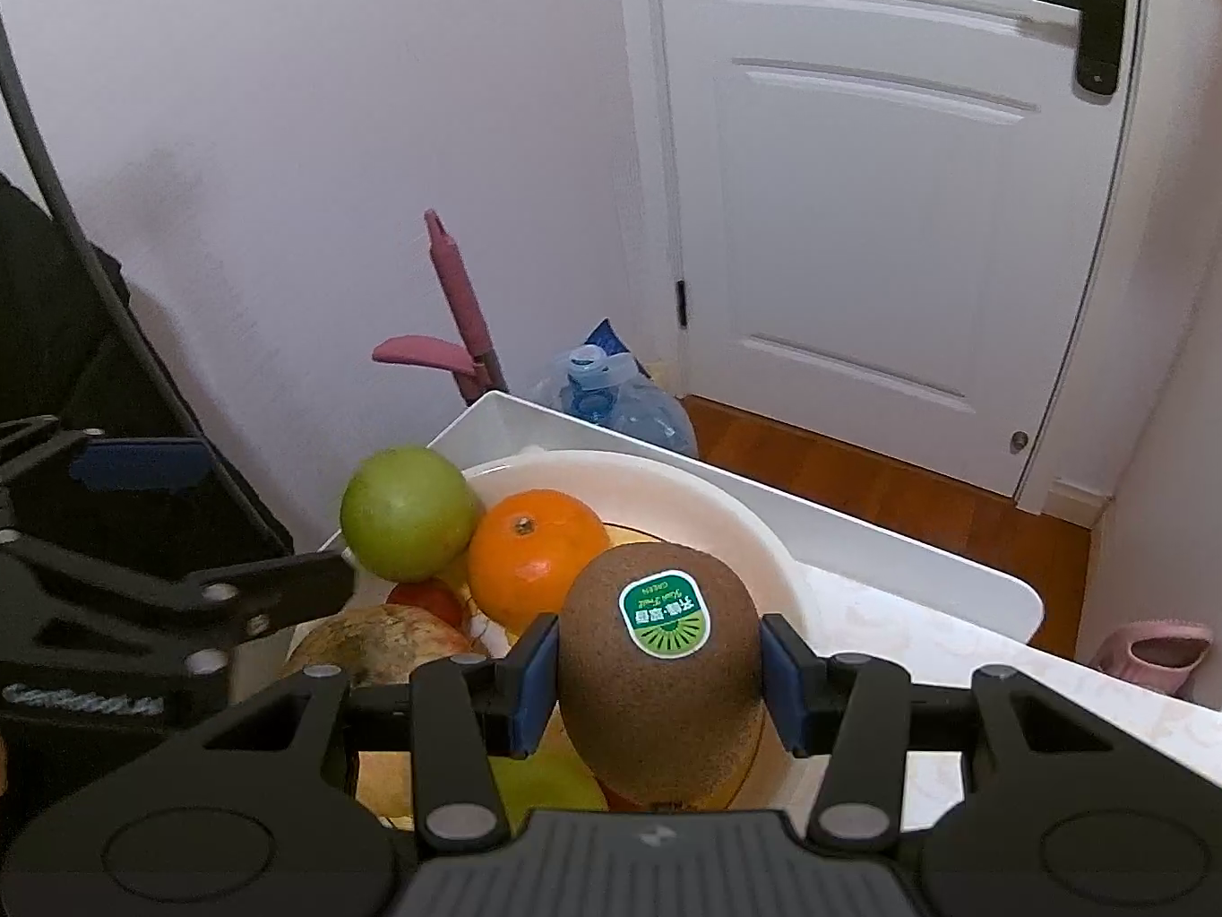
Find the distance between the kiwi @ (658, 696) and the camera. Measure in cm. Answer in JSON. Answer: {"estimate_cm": 11.8}
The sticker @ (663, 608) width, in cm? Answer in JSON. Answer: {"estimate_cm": 1.6}
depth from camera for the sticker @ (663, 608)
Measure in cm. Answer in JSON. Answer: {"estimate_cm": 12.7}
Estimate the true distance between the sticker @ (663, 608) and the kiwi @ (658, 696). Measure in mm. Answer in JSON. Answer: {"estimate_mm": 17}
